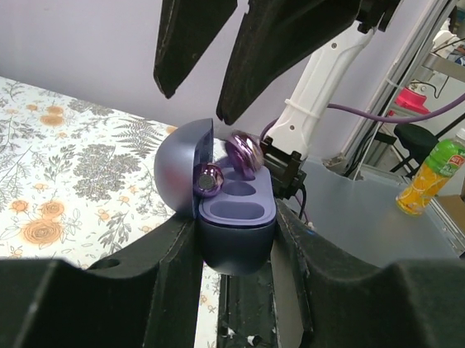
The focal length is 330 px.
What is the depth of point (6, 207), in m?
0.416
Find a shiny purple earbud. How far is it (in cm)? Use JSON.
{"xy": [209, 178], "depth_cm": 11.5}
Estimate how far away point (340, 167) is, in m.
0.817
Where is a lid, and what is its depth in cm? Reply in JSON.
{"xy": [464, 134], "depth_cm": 66.0}
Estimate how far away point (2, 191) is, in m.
0.435
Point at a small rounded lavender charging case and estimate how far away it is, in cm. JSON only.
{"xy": [236, 218], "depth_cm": 11.2}
